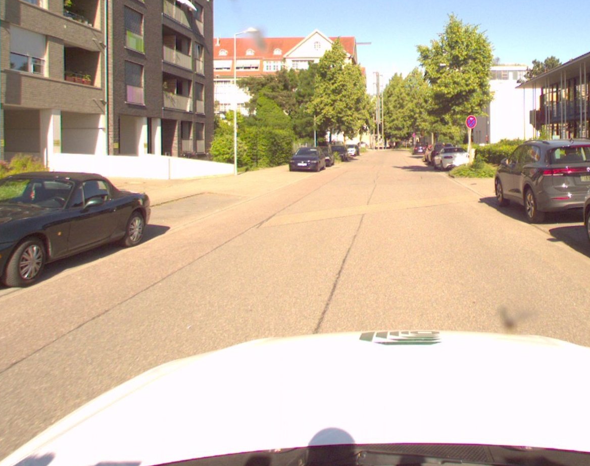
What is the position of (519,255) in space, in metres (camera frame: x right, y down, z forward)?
(3.13, 0.35, 6.50)

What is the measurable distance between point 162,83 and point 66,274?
2911 cm

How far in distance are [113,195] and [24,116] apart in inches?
866

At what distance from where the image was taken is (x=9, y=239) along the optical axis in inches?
246

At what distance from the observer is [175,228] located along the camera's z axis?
1042 centimetres

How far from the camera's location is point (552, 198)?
8297mm

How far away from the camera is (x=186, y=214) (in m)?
12.4

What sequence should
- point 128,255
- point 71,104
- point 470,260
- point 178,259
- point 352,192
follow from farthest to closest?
point 71,104, point 352,192, point 128,255, point 178,259, point 470,260

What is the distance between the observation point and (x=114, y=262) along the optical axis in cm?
767

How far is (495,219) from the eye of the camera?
962 cm

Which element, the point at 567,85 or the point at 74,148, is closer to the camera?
the point at 74,148

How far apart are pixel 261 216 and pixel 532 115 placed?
40687mm

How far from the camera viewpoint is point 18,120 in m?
27.1

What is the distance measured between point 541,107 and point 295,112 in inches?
1036

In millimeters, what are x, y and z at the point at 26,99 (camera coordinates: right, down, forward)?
(-10398, -5370, 21397)

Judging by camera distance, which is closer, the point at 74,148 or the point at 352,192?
the point at 352,192

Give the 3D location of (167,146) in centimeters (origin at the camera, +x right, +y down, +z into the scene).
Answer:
(-811, -577, 3423)

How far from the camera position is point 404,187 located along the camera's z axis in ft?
57.9

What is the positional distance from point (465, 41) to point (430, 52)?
1877 mm

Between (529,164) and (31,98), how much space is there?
20118 millimetres

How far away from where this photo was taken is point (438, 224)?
9270 millimetres

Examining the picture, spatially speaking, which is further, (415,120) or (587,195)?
(415,120)

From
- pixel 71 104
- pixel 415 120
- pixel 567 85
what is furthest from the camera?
pixel 415 120
